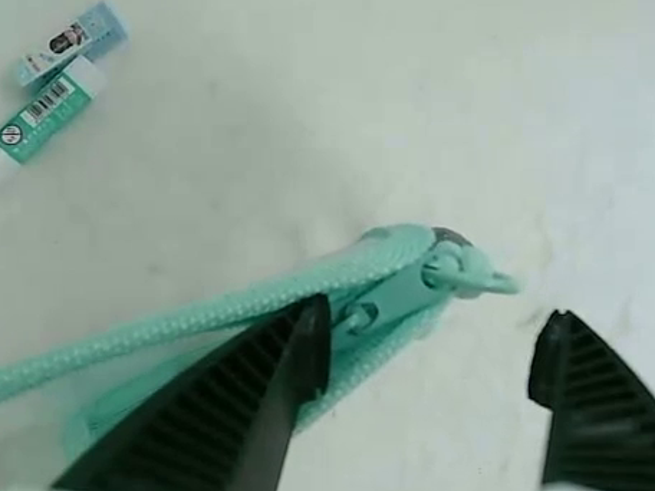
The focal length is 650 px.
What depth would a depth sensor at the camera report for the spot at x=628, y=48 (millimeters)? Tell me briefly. Approximately 318 millimetres.
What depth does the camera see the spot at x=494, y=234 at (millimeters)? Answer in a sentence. I'd estimate 314 millimetres.
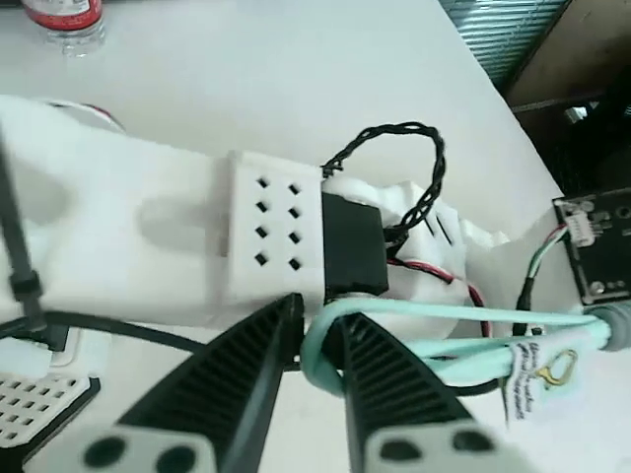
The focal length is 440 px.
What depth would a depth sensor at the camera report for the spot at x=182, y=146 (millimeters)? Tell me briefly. Approximately 413 millimetres.
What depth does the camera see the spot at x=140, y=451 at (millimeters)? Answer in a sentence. I'd estimate 72 millimetres.
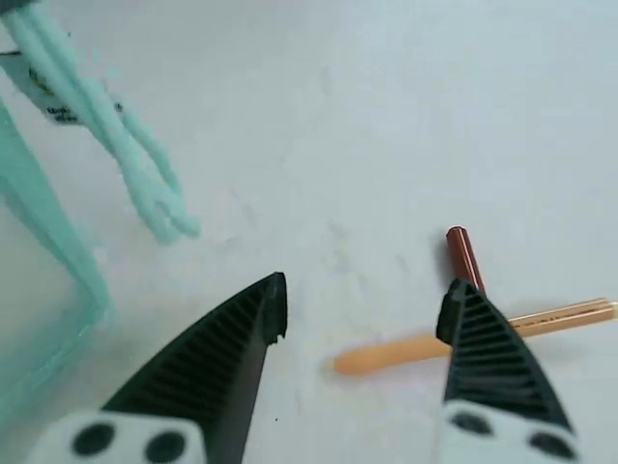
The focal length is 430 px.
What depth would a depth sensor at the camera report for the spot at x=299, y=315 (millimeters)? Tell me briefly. Approximately 238 millimetres.
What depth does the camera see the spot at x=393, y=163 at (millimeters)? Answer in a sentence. I'd estimate 302 millimetres.
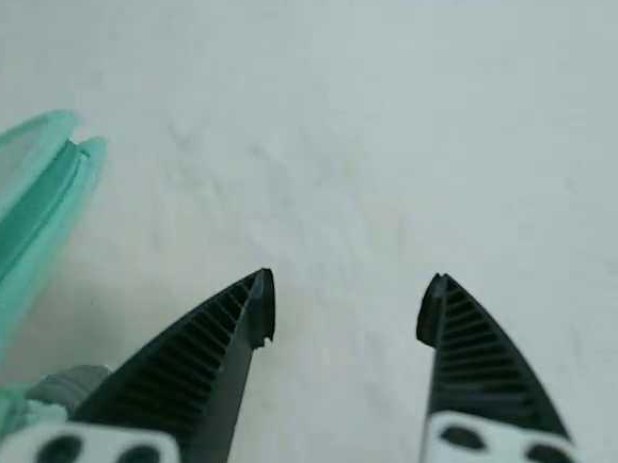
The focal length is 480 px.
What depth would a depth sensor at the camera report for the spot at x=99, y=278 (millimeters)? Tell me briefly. Approximately 230 millimetres.
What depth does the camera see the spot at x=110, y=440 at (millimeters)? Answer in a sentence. I'd estimate 74 millimetres.
